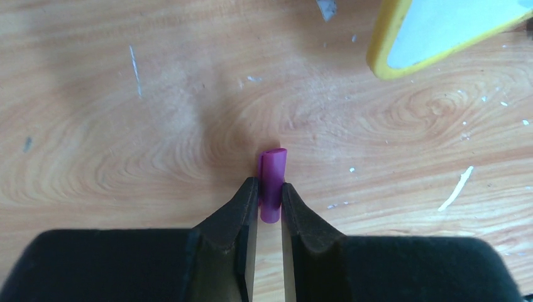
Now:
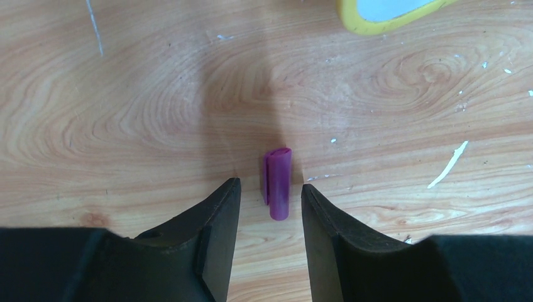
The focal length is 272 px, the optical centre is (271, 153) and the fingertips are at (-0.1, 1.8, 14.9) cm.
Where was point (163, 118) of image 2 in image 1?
[194, 153]
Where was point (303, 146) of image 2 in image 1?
[325, 176]
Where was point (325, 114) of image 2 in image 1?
[345, 145]
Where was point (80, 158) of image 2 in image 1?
[110, 194]
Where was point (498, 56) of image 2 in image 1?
[494, 91]
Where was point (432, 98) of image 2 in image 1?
[439, 129]
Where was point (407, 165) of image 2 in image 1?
[419, 190]
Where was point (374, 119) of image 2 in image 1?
[389, 149]
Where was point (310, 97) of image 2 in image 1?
[331, 131]
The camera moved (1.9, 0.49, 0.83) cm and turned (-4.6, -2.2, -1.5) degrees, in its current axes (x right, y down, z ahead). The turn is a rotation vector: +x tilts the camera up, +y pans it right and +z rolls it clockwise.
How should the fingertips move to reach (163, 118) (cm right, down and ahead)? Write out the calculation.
In image 1: (194, 153)
Lens distortion: small
Without the rotation = (194, 153) rotated by (4.6, 2.2, 1.5) degrees = (205, 129)
Disparity in x = 205 - 163 = 42 px
Pixels from centre = 205 - 271 = -66 px
Depth = (focal length · move right - pixels from centre · move ahead) / disparity = (272 · 1.9 - (-66) · 0.83) / 42 = (516.8 - (-54.78)) / 42 = 571.58 / 42 = 13.6 cm
Right of the camera = (x - centre x) · depth / focal length = (163 - 271) · 13.6 / 272 = -5.4 cm
Down from the camera = (y - centre y) · depth / focal length = (118 - 153) · 13.6 / 272 = -1.8 cm
Offset = (right, down, depth) - fingertips = (-5.4, -1.8, 13.6) - (-0.1, 1.8, 14.9) = (-5.3, -3.6, -1.3) cm
Would closing now pinch that exact spot? no
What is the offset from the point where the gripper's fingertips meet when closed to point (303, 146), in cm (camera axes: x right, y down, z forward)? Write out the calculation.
In image 1: (325, 176)
Lens distortion: small
Without the rotation = (325, 176) rotated by (4.6, 2.2, 1.5) degrees = (335, 156)
Disparity in x = 335 - 303 = 32 px
Pixels from centre = 335 - 271 = 64 px
Depth = (focal length · move right - pixels from centre · move ahead) / disparity = (272 · 1.9 - 64 · 0.83) / 32 = (516.8 - 53.12) / 32 = 463.68 / 32 = 14.5 cm
Right of the camera = (x - centre x) · depth / focal length = (303 - 271) · 14.5 / 272 = 1.7 cm
Down from the camera = (y - centre y) · depth / focal length = (146 - 153) · 14.5 / 272 = -0.4 cm
Offset = (right, down, depth) - fingertips = (1.7, -0.4, 14.5) - (-0.1, 1.8, 14.9) = (1.8, -2.2, -0.4) cm
Would closing now pinch that exact spot? maybe
